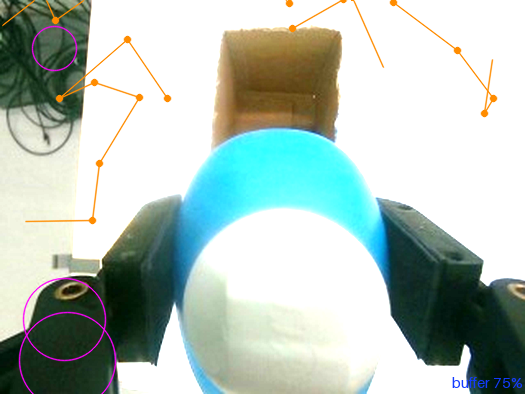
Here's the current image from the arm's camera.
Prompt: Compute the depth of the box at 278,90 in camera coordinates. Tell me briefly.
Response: 16.9 inches or so.

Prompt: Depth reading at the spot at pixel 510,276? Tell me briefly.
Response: Roughly 16.8 inches.

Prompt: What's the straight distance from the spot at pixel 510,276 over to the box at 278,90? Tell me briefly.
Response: About 13.6 inches apart.

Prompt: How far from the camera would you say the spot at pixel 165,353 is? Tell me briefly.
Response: It's roughly 16.9 inches from the lens.

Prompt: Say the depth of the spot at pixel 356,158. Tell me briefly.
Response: 16.9 inches from the camera.

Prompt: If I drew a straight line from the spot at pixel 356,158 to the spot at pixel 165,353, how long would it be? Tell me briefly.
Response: About 13.1 inches.

